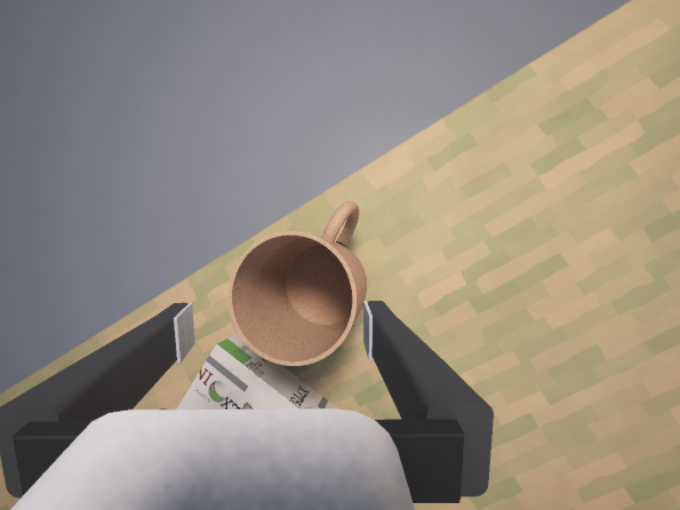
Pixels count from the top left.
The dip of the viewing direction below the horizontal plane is 81°.
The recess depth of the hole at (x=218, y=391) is 1.2 centimeters.
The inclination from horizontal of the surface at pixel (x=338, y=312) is 1°.
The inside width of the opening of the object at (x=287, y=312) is 8.4 centimeters.
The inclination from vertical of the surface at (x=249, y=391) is 90°.
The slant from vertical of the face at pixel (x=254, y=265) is 0°.
